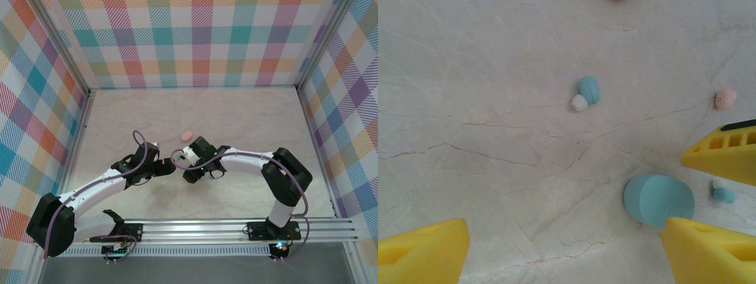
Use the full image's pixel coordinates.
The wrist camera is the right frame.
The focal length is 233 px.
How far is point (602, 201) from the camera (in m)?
0.185
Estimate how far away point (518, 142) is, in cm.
16.1
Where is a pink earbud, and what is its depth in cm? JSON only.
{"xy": [725, 98], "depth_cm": 23.6}
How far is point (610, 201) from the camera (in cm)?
18.8
